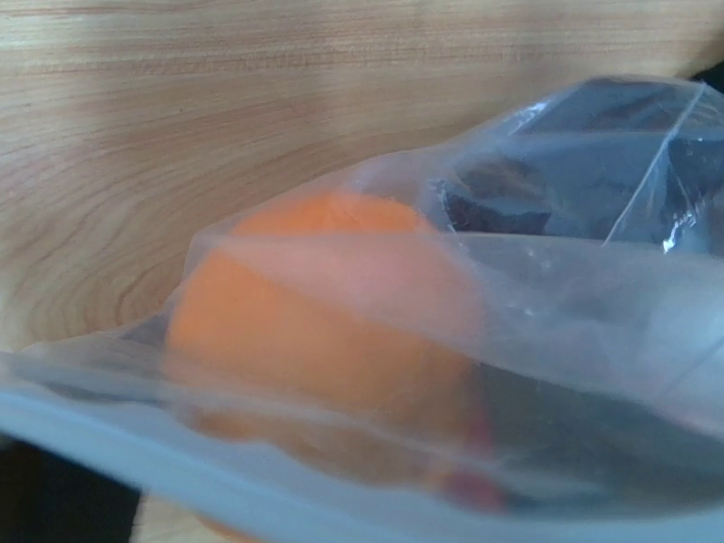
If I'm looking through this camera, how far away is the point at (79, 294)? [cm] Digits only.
15.6
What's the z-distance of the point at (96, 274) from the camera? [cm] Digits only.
15.7
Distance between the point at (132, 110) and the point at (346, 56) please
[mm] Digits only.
65
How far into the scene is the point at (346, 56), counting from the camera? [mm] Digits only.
176
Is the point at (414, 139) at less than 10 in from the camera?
yes
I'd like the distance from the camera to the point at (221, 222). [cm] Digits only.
16.6
